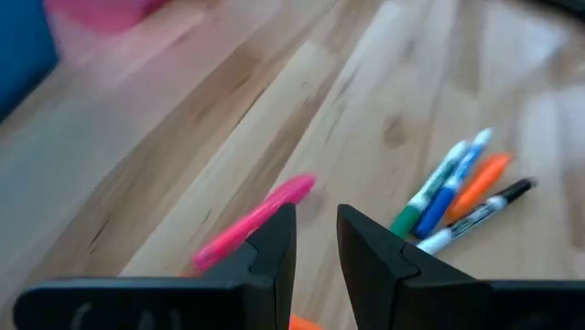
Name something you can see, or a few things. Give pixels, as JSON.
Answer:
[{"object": "pink marker", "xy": [257, 220]}]

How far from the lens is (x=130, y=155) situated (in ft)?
0.605

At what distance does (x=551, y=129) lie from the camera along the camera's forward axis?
30.0cm

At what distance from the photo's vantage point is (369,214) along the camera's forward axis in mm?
201

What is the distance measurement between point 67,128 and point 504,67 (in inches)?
16.89

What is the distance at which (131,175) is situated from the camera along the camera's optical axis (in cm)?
17.8

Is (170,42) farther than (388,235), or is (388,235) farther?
(170,42)

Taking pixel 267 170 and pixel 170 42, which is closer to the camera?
pixel 267 170

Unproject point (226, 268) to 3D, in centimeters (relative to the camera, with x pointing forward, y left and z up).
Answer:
(6.1, 1.4, -2.1)

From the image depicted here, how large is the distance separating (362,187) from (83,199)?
174 millimetres

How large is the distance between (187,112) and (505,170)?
26.7 centimetres

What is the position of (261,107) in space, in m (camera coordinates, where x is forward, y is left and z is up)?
(0.228, 0.024, 0.044)

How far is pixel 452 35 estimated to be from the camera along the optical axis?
0.352m

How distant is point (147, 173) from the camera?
181 millimetres

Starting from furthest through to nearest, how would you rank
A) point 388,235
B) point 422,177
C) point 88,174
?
point 422,177 > point 88,174 > point 388,235

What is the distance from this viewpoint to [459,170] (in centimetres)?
22.8

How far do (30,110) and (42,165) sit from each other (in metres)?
0.043

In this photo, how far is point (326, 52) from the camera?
0.281m
